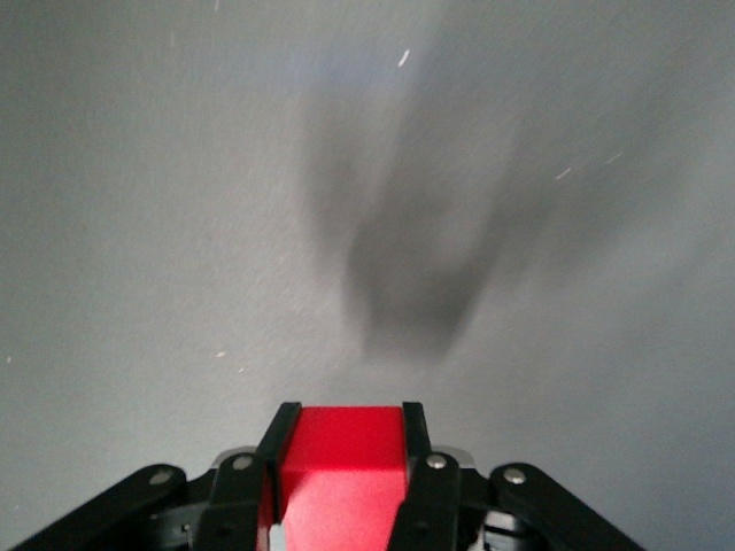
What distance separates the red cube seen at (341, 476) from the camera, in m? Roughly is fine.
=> 0.12 m.
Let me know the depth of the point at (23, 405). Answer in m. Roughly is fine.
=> 0.22 m.
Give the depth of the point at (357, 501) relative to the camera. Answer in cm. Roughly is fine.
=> 12 cm.
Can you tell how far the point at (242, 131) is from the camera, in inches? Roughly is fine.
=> 6 in.
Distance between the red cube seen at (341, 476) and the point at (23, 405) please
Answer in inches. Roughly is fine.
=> 8 in.
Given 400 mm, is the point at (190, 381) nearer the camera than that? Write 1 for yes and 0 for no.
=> 1
